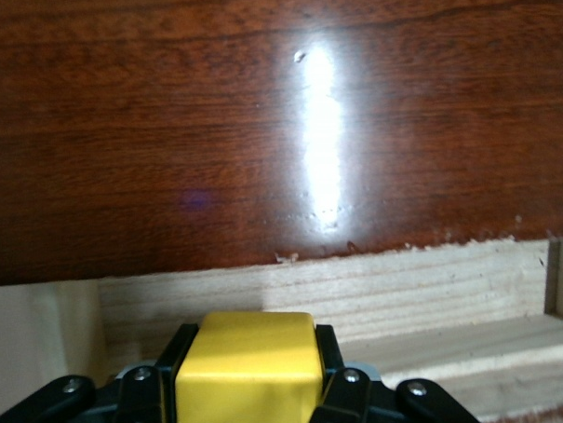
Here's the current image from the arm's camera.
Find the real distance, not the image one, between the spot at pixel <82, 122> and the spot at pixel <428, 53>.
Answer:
0.120 m
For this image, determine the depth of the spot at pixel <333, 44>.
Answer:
0.123 m
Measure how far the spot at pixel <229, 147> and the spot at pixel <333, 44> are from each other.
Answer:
0.050 m
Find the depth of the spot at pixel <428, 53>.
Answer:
0.129 m
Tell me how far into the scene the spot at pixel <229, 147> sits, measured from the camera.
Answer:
0.121 m
